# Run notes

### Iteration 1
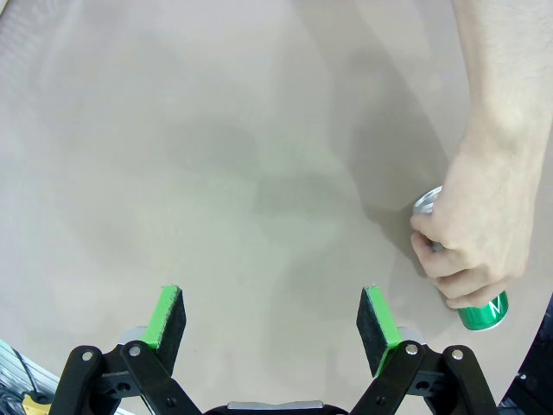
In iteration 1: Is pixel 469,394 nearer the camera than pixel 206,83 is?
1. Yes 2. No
1.

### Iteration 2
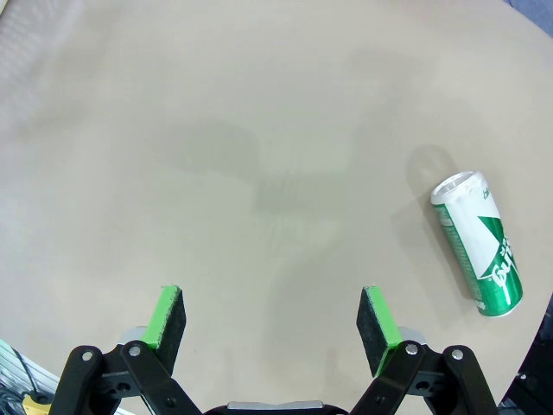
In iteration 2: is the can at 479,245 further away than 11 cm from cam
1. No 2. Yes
2.

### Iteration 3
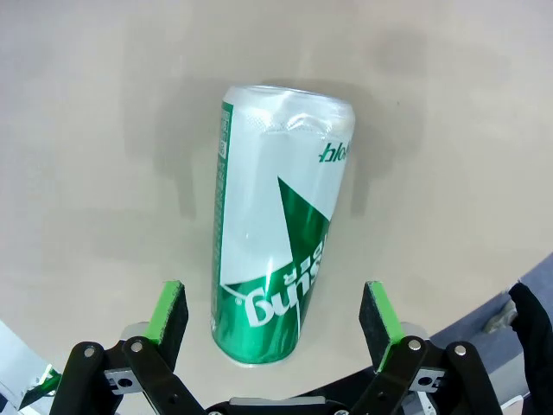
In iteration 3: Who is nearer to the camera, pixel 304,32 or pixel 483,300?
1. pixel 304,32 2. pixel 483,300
1.
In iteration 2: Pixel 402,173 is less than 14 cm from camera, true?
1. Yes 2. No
2.
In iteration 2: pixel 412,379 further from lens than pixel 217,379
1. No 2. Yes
1.
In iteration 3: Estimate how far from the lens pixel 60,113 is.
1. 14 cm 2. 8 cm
1.
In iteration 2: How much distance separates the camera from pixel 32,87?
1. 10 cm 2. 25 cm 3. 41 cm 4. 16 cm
2.
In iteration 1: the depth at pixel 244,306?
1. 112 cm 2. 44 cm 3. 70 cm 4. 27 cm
4.
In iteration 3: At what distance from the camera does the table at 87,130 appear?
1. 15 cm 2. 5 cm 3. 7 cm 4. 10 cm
1.
